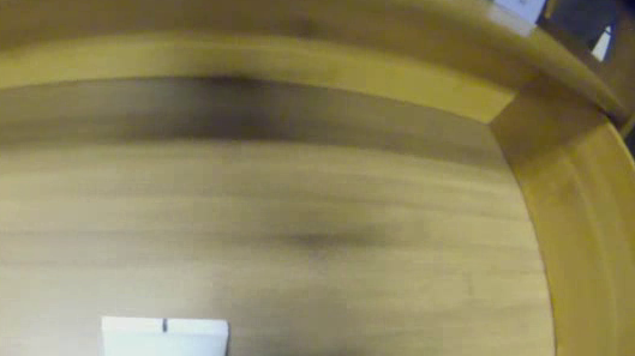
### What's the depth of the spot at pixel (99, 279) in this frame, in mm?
141

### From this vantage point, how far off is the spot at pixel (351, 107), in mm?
262

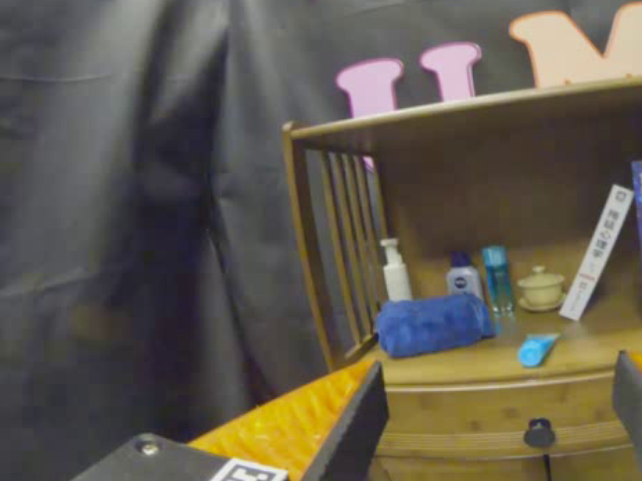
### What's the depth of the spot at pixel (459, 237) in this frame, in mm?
835

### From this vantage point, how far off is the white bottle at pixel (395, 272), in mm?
812

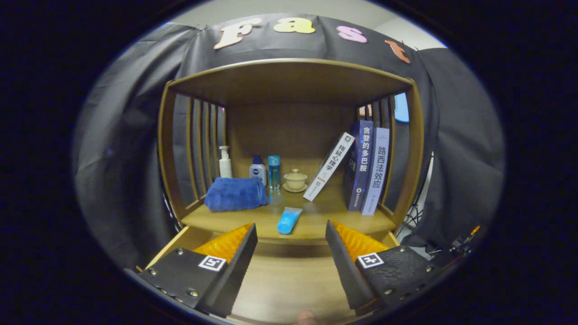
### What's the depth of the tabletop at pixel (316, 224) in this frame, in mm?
311

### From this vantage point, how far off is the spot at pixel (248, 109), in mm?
524

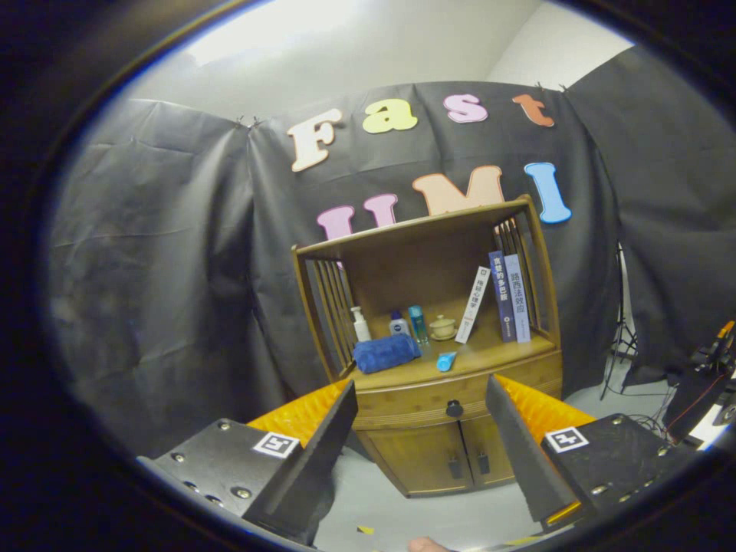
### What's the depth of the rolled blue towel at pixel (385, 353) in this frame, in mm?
626

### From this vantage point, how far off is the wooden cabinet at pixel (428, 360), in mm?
608

